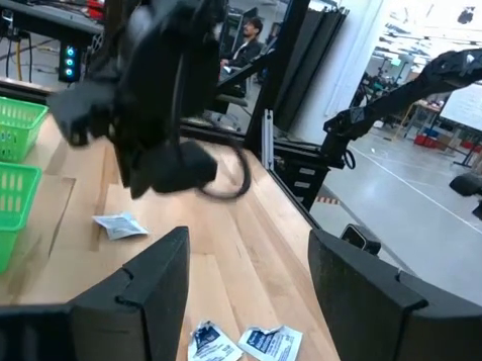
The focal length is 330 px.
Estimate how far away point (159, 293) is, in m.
0.07
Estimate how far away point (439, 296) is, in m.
0.06
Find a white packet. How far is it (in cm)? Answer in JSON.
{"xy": [214, 349], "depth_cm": 27.2}
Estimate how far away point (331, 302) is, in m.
0.09
